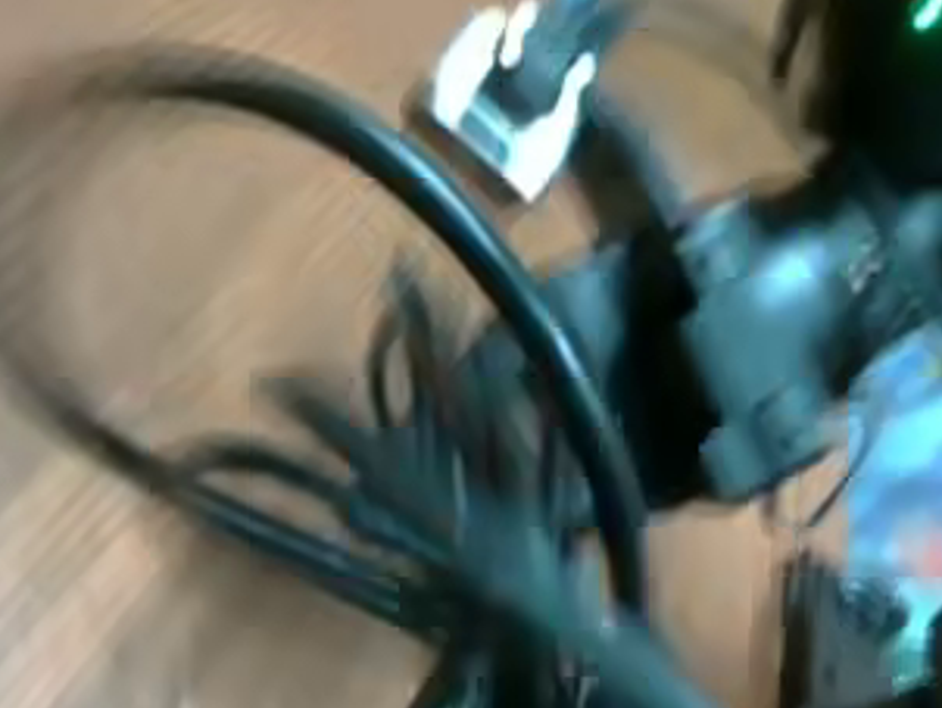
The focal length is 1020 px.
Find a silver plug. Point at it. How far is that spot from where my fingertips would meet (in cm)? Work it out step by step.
Where the fingertips would meet: pixel (542, 700), depth ≈ 9.5 cm
Silver plug: pixel (509, 85), depth ≈ 24.3 cm
Ahead = object depth − fingertip depth = 24.3 − 9.5 = 14.8 cm
Right of the fingertips ≈ -0.9 cm
Down from the fingertips ≈ -9.5 cm
Distance = √(ahead² + right² + down²) = √(14.8² + (-0.9)² + (-9.5)²) = 17.6 cm
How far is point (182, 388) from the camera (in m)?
0.420
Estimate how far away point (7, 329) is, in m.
0.383
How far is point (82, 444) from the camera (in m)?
0.377
